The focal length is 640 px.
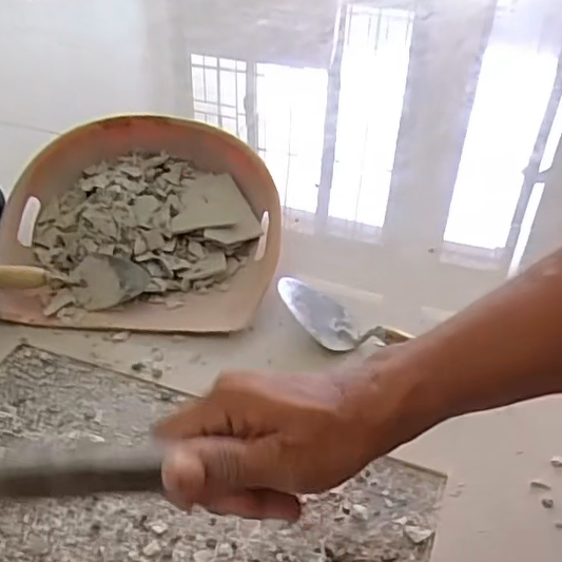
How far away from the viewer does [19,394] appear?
825 mm

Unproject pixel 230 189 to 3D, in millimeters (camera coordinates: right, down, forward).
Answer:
(-86, -155, 1094)

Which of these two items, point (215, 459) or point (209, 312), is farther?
point (209, 312)

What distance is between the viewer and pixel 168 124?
42.10 inches

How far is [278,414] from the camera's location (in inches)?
13.05

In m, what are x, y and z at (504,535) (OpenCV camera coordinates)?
(0.240, 0.273, 0.685)

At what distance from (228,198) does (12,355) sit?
419 millimetres

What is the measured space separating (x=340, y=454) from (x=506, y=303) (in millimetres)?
130

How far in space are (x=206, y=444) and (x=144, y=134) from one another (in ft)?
2.827

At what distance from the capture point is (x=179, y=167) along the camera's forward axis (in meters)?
1.112

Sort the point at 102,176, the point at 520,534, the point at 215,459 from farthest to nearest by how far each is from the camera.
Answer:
the point at 102,176, the point at 520,534, the point at 215,459

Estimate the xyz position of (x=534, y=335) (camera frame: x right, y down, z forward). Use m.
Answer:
(0.142, 0.031, 0.364)

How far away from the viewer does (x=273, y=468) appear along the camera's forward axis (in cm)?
32.2

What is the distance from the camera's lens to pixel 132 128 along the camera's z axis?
1.087 metres

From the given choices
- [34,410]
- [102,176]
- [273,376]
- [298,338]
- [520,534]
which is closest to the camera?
[273,376]

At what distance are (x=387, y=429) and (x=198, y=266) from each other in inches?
27.05

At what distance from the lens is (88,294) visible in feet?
3.082

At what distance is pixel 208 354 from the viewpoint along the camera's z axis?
0.885 m

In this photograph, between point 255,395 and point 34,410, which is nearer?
point 255,395

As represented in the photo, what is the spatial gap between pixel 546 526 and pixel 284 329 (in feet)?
1.382

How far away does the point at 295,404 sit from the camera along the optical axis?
334 millimetres

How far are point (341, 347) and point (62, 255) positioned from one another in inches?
17.55

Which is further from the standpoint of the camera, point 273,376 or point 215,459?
point 273,376
